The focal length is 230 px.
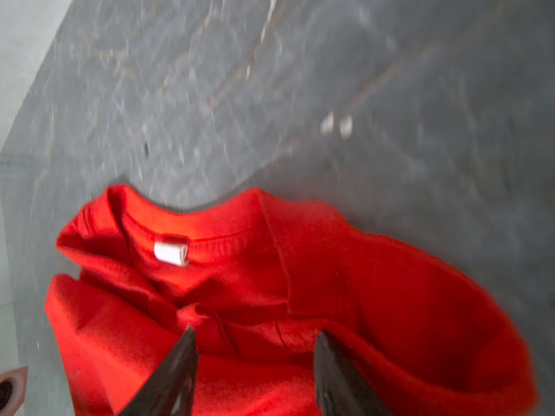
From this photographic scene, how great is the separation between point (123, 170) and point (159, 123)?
56 mm

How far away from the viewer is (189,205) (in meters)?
0.138

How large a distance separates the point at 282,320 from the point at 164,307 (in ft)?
0.256

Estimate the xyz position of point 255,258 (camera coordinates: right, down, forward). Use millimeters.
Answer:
(-11, 22, 108)

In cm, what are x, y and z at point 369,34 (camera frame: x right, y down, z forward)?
(3.2, -5.8, 8.7)

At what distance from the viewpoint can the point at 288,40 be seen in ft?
0.334

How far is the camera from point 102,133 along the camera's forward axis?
0.189m

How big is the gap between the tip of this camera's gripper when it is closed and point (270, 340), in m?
0.010

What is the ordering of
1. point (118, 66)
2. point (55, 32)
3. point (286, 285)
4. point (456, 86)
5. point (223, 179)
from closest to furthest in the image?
point (456, 86), point (286, 285), point (223, 179), point (118, 66), point (55, 32)

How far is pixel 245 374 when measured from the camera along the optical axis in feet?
0.335

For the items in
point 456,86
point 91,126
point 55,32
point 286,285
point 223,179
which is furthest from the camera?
point 55,32

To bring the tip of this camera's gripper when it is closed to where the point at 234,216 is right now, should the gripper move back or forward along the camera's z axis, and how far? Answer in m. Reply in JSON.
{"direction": "forward", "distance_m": 0.020}

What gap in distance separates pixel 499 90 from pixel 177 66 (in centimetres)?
14.8

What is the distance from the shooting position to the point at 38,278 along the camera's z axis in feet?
0.998

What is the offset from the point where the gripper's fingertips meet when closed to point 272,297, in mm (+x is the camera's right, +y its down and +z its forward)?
(7, -14, 8)

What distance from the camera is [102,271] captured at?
0.156m

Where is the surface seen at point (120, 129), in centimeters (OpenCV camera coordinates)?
(-12.4, -5.8, 17.4)

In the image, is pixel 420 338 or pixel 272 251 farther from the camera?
pixel 272 251

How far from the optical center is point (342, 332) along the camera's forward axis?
0.085m

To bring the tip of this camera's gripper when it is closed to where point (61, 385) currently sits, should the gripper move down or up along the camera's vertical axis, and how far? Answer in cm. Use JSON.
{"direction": "down", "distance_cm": 16.0}

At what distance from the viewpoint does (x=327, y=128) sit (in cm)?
9.5

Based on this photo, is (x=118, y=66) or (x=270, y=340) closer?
(x=270, y=340)

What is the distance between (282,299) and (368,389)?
4.2 centimetres

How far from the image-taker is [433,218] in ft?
0.263

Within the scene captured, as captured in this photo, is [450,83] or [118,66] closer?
[450,83]

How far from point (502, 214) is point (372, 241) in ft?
0.114

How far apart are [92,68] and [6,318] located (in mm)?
568
